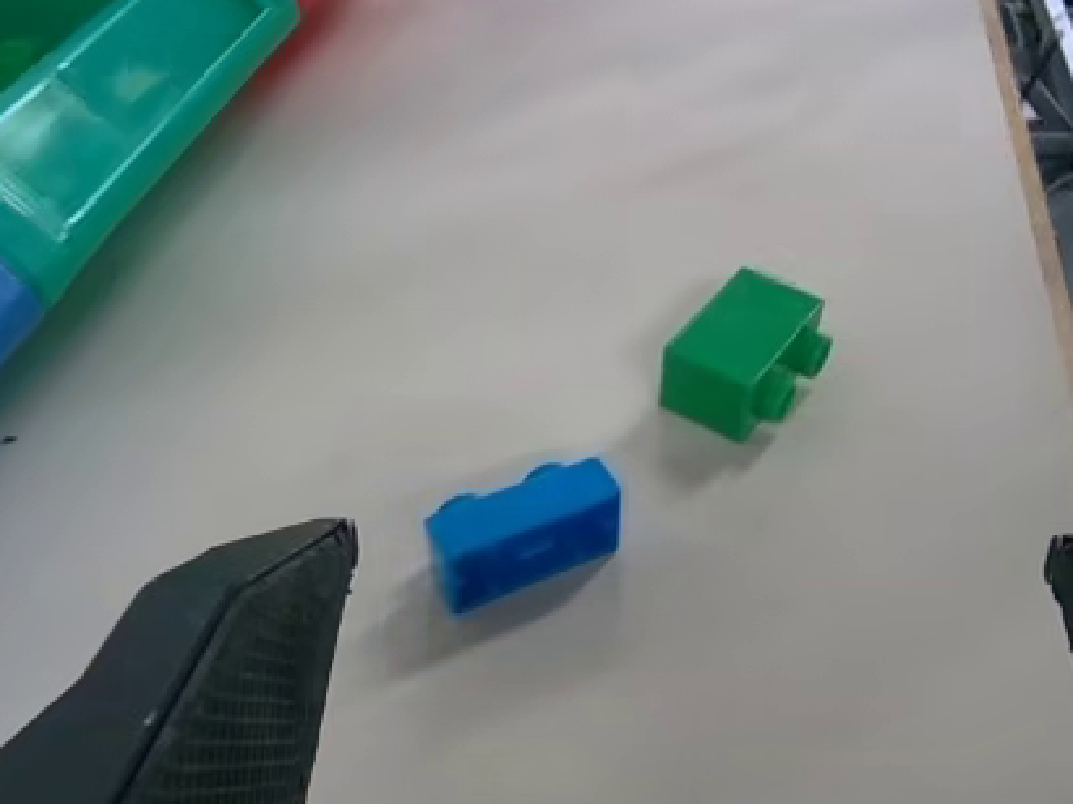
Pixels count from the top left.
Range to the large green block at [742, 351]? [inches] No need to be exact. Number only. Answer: 8
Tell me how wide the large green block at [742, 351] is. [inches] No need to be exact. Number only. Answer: 1
